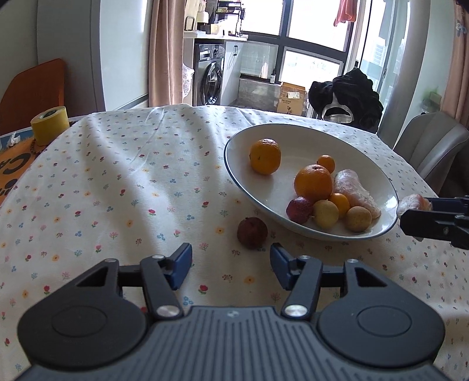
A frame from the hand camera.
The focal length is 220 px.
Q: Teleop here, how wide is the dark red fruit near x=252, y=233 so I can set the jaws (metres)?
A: 0.026 metres
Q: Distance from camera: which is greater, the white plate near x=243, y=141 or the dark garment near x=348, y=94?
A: The dark garment
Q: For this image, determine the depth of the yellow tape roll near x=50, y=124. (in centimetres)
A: 27.6 centimetres
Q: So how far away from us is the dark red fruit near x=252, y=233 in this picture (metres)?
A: 0.174 metres
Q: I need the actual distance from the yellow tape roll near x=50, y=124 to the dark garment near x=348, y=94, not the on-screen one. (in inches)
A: 49.0 inches
